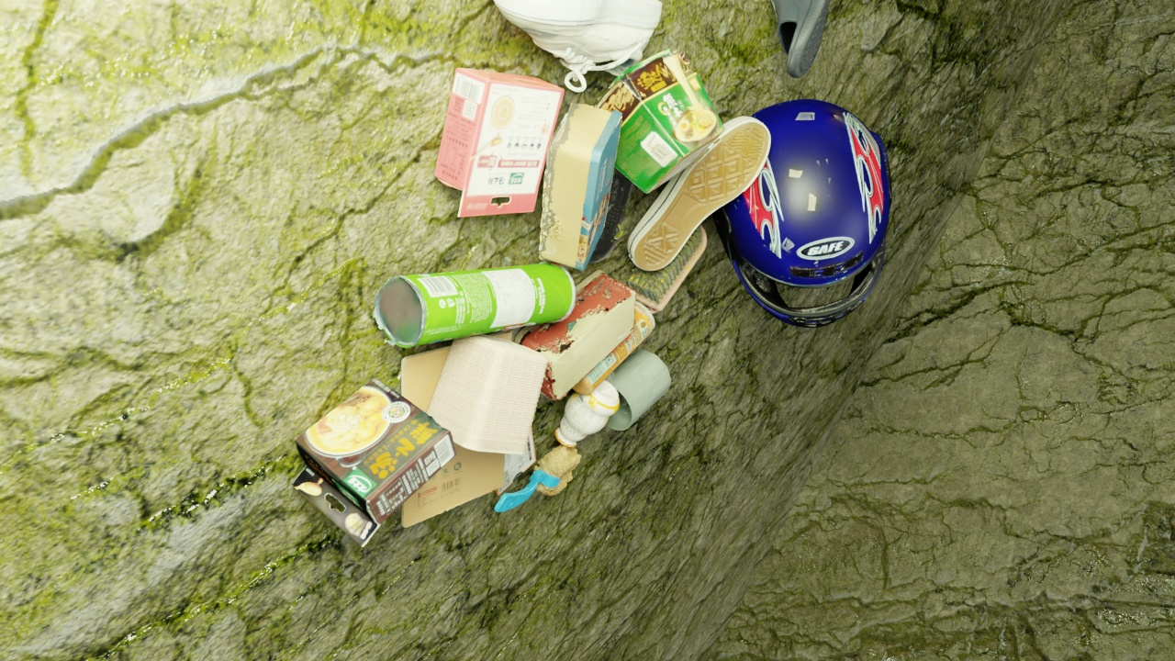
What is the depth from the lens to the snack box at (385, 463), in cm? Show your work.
Opposite edges: (318, 508), (420, 408)
Real span across the line of sight ≈ 13.8 cm
Span in pixels = √((420 - 318)² + (508 - 408)²) = 143 px
Focal length ≈ 840 px
Depth = focal length · real span / span in pixels = 840 · 13.8 / 143 = 81.1 cm
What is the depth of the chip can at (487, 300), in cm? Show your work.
Opposite edges: (373, 314), (576, 293)
Real span across the line of sight ≈ 21.2 cm
Span in pixels = √((576 - 373)² + (314 - 293)²) = 204 px
Depth = focal length · real span / span in pixels = 840 · 21.2 / 204 = 87.3 cm
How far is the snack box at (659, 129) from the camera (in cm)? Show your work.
Opposite edges: (615, 168), (710, 99)
Real span across the line of sight ≈ 12.6 cm
Span in pixels = √((710 - 615)² + (168 - 99)²) = 117 px
Depth = focal length · real span / span in pixels = 840 · 12.6 / 117 = 90.5 cm
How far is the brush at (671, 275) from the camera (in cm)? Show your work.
Opposite edges: (700, 226), (642, 303)
Real span across the line of sight ≈ 13.7 cm
Span in pixels = √((700 - 642)² + (303 - 226)²) = 96 px
Depth = focal length · real span / span in pixels = 840 · 13.7 / 96 = 119.9 cm
